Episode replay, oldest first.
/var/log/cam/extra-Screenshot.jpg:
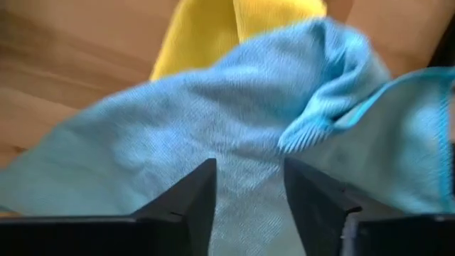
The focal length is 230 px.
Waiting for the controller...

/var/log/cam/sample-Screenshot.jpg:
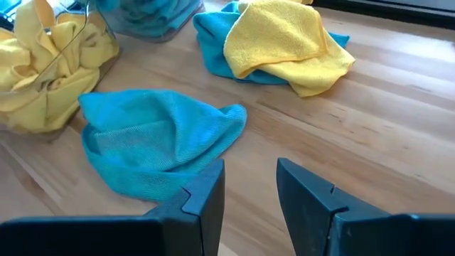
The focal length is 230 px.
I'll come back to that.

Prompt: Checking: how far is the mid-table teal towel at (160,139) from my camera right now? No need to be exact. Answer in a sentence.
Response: The depth at the mid-table teal towel at (160,139) is 310 mm.

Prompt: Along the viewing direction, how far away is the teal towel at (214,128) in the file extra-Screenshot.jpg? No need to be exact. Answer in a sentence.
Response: The teal towel at (214,128) in the file extra-Screenshot.jpg is at a depth of 134 mm.

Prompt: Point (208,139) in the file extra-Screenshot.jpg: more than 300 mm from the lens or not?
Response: No.

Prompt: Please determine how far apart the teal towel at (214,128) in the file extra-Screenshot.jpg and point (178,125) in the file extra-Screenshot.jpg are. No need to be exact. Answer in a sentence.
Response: The teal towel at (214,128) in the file extra-Screenshot.jpg and point (178,125) in the file extra-Screenshot.jpg are 22 mm apart.

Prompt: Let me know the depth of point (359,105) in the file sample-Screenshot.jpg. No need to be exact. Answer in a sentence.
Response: The camera is separated from point (359,105) in the file sample-Screenshot.jpg by 298 mm.

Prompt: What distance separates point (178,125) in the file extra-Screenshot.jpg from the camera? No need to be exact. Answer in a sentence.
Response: The range from the camera to point (178,125) in the file extra-Screenshot.jpg is 137 mm.

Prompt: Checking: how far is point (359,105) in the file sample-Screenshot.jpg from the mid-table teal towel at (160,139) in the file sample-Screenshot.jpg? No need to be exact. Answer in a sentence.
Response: The real-world distance between point (359,105) in the file sample-Screenshot.jpg and the mid-table teal towel at (160,139) in the file sample-Screenshot.jpg is approximately 266 mm.

